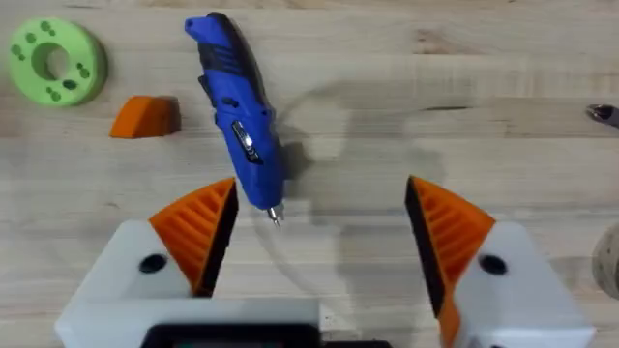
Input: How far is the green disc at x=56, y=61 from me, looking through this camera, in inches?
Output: 14.6 in
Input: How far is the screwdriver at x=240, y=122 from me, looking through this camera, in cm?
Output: 34.7 cm
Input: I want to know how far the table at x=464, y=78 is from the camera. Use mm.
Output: 389 mm
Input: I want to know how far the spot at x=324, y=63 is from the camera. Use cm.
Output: 38.3 cm
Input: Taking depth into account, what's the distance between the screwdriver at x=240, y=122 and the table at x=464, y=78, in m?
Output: 0.248 m
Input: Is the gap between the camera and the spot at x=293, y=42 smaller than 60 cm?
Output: yes
